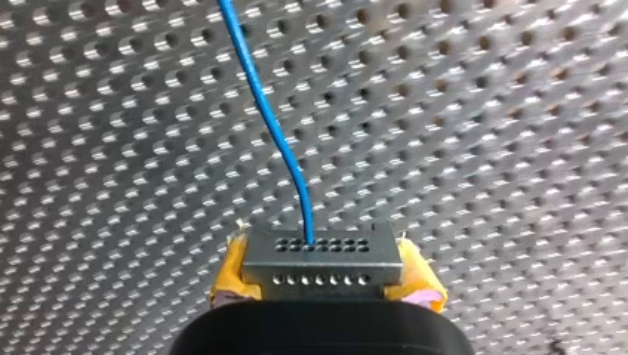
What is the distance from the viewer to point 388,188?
275 millimetres

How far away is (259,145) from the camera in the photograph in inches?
10.40

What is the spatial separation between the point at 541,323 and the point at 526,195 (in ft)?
0.391

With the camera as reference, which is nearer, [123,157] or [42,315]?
[123,157]

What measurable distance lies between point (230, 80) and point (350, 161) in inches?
3.27

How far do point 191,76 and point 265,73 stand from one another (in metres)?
0.041

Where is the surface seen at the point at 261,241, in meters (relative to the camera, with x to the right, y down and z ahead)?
(-0.016, 0.015, 0.131)

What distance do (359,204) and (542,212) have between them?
0.113 meters

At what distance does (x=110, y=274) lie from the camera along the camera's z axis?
33.3cm

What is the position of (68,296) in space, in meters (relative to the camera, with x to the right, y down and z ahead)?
(-0.195, 0.084, 0.354)

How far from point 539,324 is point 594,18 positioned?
0.721 ft

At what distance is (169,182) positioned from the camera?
0.283 metres

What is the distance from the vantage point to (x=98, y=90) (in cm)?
25.2

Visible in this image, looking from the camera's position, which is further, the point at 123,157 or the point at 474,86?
the point at 123,157

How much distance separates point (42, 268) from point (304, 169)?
0.725 feet

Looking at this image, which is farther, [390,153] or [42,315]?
[42,315]

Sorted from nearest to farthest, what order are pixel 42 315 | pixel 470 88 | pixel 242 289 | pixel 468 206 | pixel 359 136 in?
pixel 242 289 → pixel 470 88 → pixel 359 136 → pixel 468 206 → pixel 42 315

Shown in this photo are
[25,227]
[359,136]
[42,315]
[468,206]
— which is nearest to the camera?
[359,136]

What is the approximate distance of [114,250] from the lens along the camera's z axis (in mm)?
322

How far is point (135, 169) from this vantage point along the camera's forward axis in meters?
0.279

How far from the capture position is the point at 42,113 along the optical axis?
10.42 inches

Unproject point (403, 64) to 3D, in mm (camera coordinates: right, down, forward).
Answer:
(46, -65, 232)

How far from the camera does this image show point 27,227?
1.024 ft
